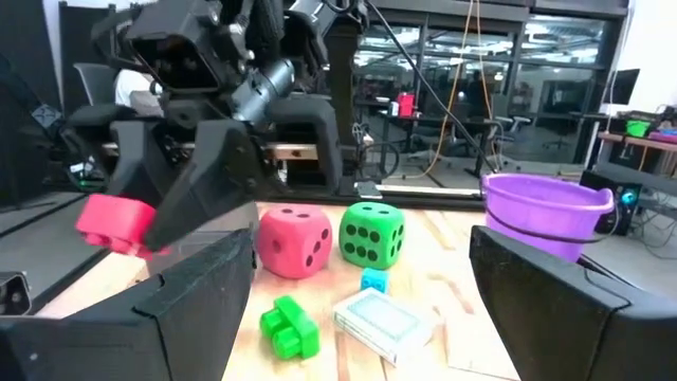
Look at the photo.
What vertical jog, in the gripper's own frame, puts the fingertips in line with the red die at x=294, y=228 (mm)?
The gripper's vertical error to the red die at x=294, y=228, expressed in its own frame, is 151 mm down.

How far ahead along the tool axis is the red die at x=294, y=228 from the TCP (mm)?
304 mm along the approach axis.

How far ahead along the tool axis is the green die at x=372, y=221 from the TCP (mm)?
342 mm along the approach axis.

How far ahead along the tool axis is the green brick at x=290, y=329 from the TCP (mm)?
166 mm along the approach axis.

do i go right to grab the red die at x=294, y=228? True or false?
false

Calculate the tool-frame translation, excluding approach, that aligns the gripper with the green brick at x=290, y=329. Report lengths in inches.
Move 2.2 in to the left and 7.4 in down.

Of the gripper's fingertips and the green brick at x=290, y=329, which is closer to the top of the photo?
The gripper's fingertips are nearer the top of the photo than the green brick at x=290, y=329.

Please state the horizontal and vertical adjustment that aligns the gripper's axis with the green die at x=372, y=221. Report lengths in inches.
In the end effector's frame, pointing the fingers straight at the green die at x=372, y=221 calls for a shift of 1.6 in to the right and 6.3 in down.

